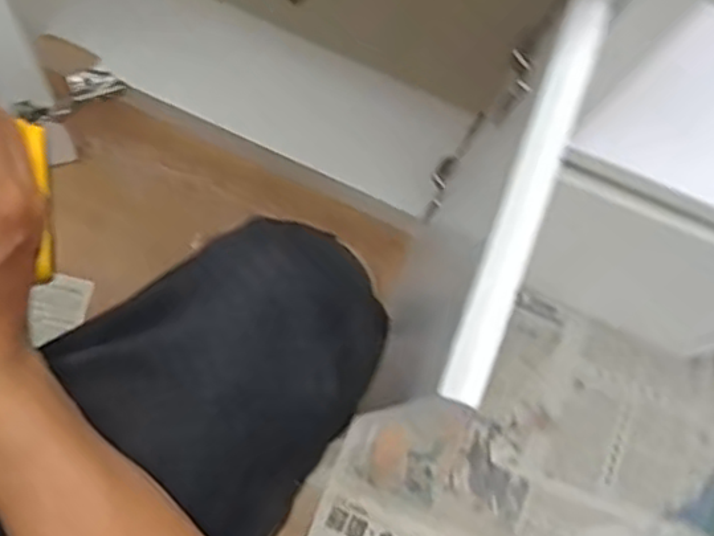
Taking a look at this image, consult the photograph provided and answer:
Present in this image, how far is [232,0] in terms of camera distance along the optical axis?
3.134 feet

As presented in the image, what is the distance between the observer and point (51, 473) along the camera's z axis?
35.5cm

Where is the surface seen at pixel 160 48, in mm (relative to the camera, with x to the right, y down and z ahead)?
(-258, -290, 997)

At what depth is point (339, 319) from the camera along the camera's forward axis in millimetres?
400

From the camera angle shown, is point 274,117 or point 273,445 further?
point 274,117

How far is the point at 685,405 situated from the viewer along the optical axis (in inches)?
37.51

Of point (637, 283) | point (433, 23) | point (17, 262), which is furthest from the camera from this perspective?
point (433, 23)

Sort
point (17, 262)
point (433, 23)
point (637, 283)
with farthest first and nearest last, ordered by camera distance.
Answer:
point (433, 23)
point (637, 283)
point (17, 262)

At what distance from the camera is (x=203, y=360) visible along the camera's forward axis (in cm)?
39.0

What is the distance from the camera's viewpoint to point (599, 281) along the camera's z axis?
0.83m

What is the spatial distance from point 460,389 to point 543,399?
567 millimetres

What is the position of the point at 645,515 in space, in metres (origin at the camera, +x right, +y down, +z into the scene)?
(0.309, 0.268, 0.921)

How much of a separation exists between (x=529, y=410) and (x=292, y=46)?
52.1 cm

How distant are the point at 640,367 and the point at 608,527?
0.591 ft

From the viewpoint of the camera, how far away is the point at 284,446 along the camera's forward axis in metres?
0.40

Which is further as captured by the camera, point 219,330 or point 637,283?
point 637,283

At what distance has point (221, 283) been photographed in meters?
0.40

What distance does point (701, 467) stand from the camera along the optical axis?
938 millimetres

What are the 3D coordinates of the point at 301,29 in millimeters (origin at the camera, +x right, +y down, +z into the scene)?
(-71, -298, 964)

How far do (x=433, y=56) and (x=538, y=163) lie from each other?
0.56m

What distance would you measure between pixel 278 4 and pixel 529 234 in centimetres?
63.7

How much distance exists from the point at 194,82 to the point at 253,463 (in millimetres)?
732

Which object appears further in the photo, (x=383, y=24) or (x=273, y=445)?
(x=383, y=24)
